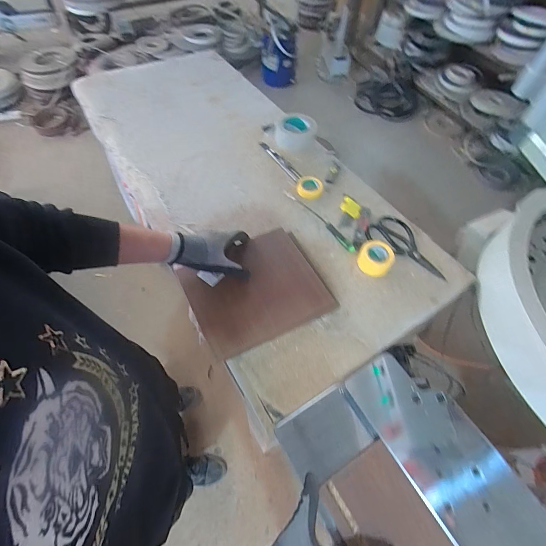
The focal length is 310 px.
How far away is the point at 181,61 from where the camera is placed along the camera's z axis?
44.44 inches

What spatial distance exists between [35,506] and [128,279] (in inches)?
63.37

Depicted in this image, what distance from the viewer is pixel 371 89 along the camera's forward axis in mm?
2381

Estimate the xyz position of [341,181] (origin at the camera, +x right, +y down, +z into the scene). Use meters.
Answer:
(0.173, -0.232, 0.785)

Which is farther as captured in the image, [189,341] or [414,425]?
[189,341]

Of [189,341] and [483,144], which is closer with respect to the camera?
[189,341]

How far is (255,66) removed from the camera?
8.053 feet

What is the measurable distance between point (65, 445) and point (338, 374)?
39.8cm

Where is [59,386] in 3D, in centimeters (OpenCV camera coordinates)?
(-16.4, 8.7, 23.8)

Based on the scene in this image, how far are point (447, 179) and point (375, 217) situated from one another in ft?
5.77

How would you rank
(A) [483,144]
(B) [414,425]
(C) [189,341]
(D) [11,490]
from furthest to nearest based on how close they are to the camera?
1. (A) [483,144]
2. (C) [189,341]
3. (B) [414,425]
4. (D) [11,490]

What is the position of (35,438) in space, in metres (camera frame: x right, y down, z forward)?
(-0.162, 0.114, 0.212)

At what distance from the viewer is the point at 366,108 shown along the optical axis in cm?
228.5

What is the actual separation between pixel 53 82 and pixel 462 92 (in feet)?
9.38

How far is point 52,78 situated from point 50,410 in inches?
105.01

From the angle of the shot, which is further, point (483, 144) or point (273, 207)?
point (483, 144)

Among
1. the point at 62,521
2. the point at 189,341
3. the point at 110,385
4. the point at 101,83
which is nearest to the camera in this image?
the point at 62,521

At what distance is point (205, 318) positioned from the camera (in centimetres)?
55.5

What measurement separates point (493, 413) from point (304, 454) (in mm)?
1339

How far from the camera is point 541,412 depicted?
19.09 inches

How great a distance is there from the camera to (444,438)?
0.70m

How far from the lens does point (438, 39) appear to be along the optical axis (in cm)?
214.7

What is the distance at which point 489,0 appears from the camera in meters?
1.78
